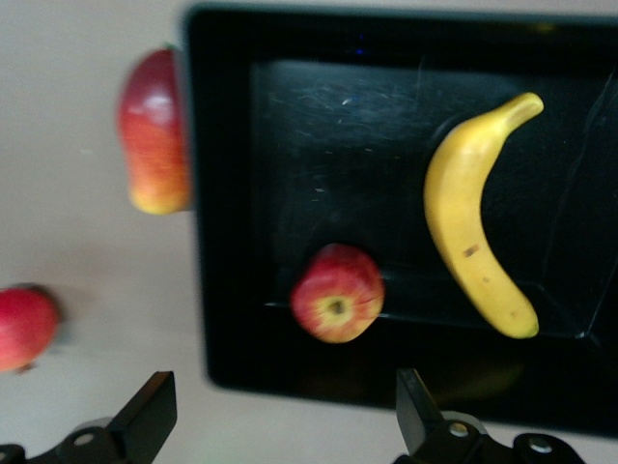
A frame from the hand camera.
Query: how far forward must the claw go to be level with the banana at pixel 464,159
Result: 9.8 centimeters in the pointing direction.
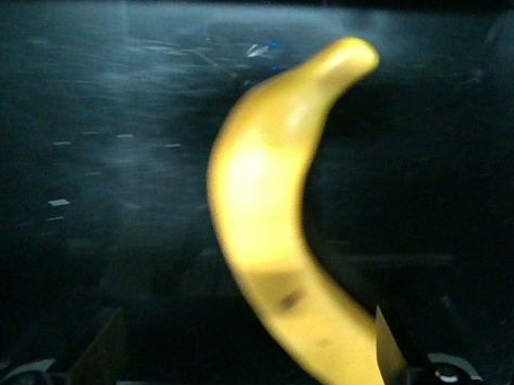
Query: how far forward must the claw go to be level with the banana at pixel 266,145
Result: 0.9 centimeters in the pointing direction.
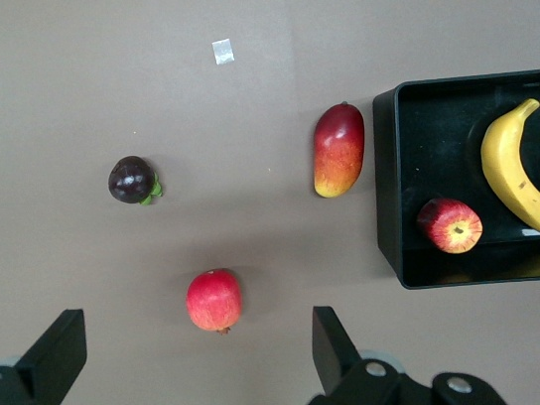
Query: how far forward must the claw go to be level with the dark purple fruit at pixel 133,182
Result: 32.4 centimeters in the pointing direction.
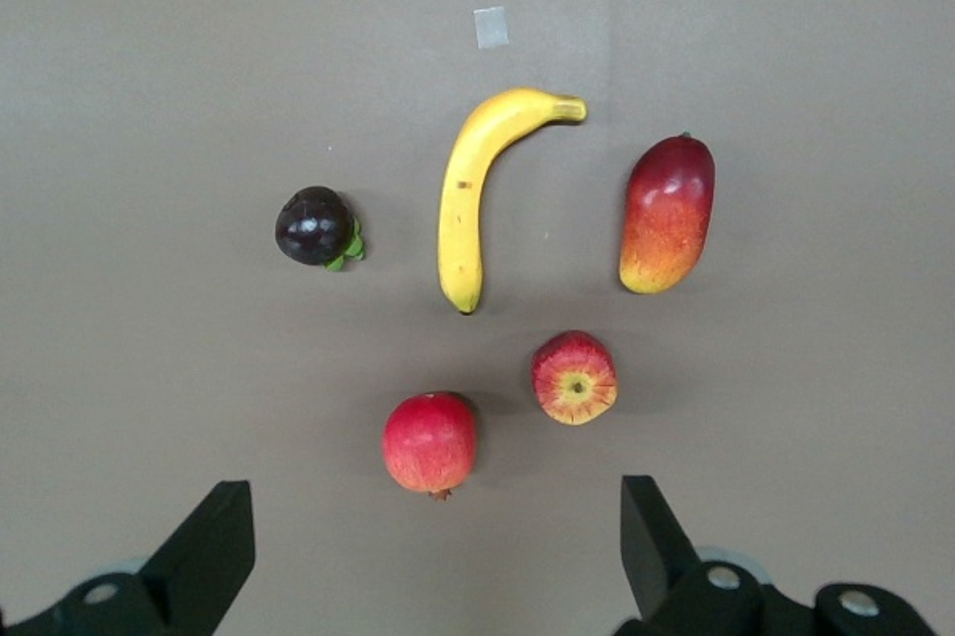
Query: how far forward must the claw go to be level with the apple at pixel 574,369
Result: 30.1 centimeters in the pointing direction.
